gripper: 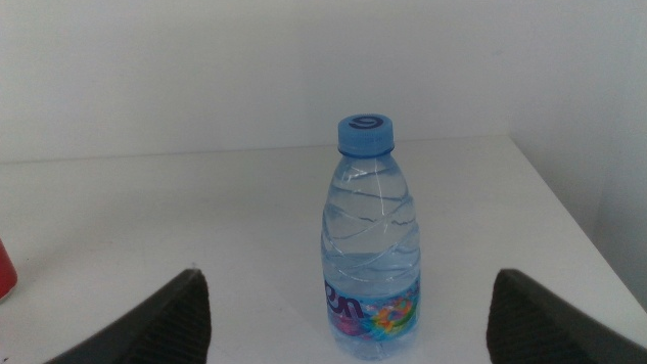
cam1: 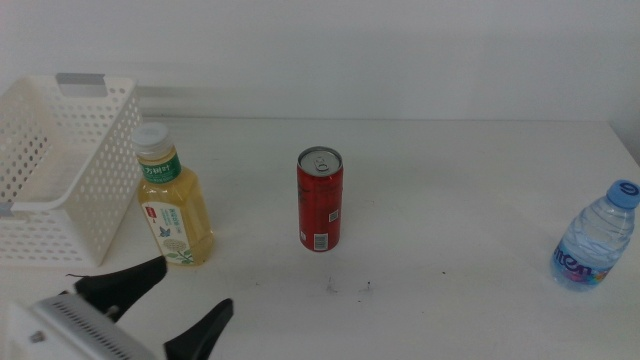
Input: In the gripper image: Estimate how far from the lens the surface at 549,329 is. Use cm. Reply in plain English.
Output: About 8.9 cm.
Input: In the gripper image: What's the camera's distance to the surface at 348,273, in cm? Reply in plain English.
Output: 28.1 cm or so.
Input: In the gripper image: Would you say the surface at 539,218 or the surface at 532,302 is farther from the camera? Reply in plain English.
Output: I'd go with the surface at 539,218.
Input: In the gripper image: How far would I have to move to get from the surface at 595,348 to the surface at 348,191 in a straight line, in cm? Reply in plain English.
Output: About 18.9 cm, straight-line.
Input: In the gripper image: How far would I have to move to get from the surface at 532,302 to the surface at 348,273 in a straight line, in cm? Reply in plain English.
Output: Approximately 19.0 cm.
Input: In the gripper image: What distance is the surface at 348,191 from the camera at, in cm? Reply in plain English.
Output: The camera is 26.3 cm from the surface at 348,191.
